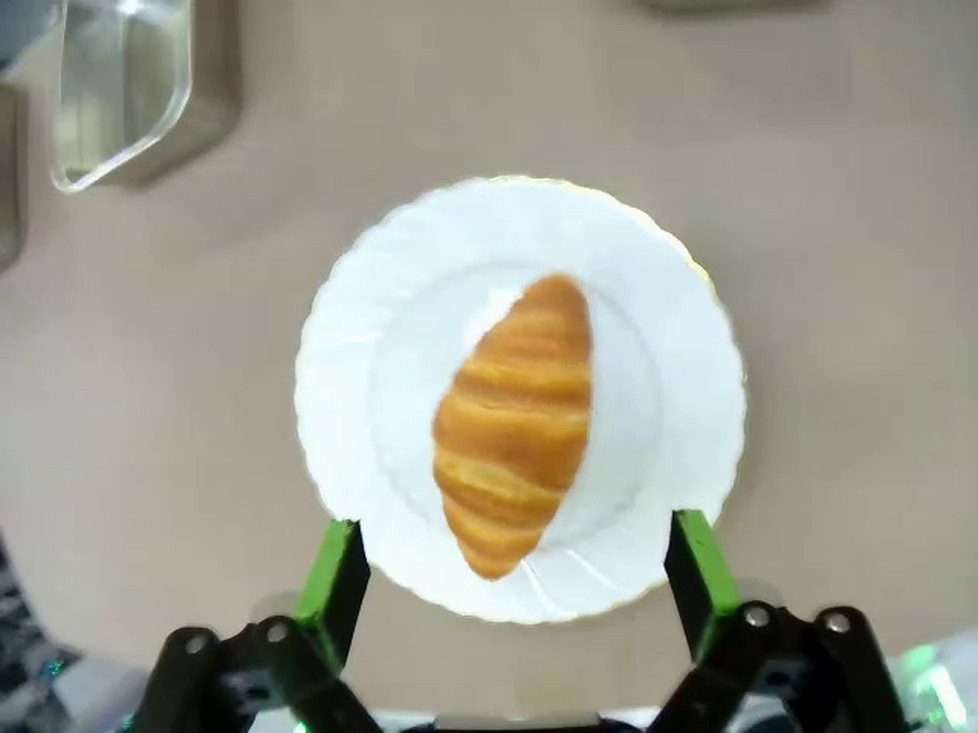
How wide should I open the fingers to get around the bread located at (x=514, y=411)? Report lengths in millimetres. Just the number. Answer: 63
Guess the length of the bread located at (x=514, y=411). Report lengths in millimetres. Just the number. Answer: 122
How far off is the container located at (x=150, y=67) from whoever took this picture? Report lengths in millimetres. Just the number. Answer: 285
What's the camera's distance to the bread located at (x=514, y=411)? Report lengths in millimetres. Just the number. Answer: 222
